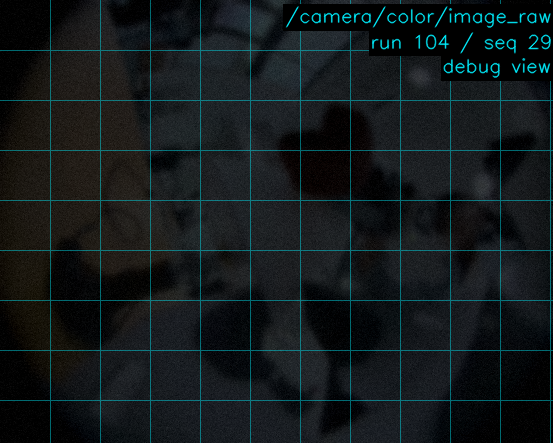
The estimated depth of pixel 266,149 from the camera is 3559 millimetres.
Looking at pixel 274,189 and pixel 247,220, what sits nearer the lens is pixel 247,220.
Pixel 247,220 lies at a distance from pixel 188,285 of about 2610 millimetres.
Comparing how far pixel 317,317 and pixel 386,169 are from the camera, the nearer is pixel 317,317.
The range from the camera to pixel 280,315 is 98 millimetres.
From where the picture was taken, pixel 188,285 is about 1836 millimetres away.
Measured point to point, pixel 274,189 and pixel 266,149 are 4043 millimetres apart.
